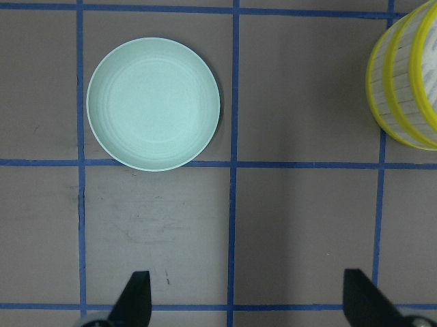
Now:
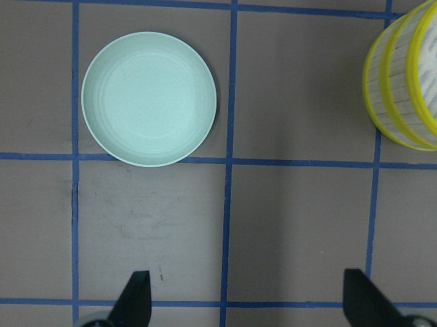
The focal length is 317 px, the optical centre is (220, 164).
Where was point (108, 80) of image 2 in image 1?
[113, 86]
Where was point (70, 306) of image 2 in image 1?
[78, 311]
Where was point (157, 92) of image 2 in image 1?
[161, 97]
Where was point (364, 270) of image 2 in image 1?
[370, 271]
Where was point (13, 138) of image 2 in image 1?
[20, 145]
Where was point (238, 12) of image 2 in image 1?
[240, 16]
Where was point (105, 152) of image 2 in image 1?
[110, 157]
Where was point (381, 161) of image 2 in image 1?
[386, 161]
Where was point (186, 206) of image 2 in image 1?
[192, 210]
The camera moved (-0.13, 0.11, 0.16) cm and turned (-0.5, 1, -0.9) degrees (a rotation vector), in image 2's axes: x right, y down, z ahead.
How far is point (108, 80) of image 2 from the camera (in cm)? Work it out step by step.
Match in image 1: (113, 86)
Lens distortion: small
With the camera's turn undone = (113, 86) rotated by (0.5, -1, 0.9) degrees = (108, 81)
Parallax in y = 81 - 80 = 1 px, too small to triangulate
Depth by eye ≈ 48.2 cm
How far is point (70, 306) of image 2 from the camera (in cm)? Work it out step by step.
Match in image 1: (78, 311)
Lens distortion: small
With the camera's turn undone = (78, 311) rotated by (0.5, -1, 0.9) degrees = (70, 307)
Parallax in y = 307 - 306 = 1 px, too small to triangulate
Depth by eye ≈ 51.6 cm
